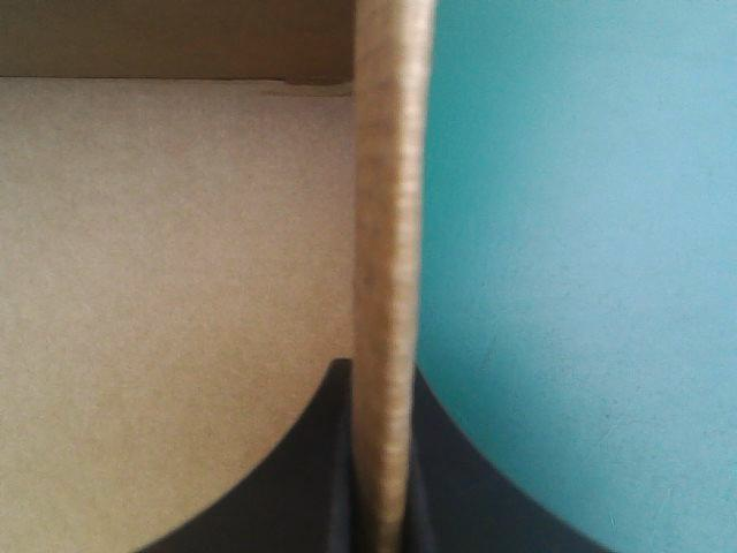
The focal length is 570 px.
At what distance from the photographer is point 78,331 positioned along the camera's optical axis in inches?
6.83

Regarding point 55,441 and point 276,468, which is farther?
point 55,441

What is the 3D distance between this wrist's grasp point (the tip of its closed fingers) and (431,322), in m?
0.28

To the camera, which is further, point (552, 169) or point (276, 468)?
point (552, 169)

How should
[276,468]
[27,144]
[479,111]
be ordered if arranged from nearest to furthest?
[276,468] < [27,144] < [479,111]

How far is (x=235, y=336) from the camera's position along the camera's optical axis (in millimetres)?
173

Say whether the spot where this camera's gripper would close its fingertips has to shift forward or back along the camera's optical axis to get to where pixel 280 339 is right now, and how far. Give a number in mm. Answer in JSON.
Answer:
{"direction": "forward", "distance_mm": 51}

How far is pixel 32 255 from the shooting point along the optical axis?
170mm

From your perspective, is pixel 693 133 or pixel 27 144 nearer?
pixel 27 144

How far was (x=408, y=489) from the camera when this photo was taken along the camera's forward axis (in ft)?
0.24

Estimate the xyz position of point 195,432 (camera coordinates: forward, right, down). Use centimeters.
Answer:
(17.7, -5.3, 5.7)

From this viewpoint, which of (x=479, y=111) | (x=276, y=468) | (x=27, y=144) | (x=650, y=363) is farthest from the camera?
(x=479, y=111)

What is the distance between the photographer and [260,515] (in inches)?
2.58

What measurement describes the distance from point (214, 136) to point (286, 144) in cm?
2.1

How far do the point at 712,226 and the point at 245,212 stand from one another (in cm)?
31.6

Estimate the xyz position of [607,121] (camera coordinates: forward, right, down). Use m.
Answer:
(0.402, 0.168, -0.090)

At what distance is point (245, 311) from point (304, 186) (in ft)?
0.14

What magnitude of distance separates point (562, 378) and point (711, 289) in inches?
4.08

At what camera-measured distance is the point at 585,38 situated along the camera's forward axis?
0.43m

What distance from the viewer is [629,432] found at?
340 mm

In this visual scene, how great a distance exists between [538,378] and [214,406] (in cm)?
24.6

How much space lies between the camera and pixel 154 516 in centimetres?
18.1

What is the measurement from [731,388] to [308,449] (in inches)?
13.13

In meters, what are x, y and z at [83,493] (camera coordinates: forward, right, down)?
(0.180, -0.089, 0.076)

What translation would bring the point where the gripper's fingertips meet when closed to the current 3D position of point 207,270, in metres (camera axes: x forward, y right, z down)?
(0.049, -0.049, -0.026)

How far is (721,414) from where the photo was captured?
328 millimetres

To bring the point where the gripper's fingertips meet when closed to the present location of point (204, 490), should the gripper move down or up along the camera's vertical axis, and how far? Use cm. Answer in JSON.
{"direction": "down", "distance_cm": 4.3}
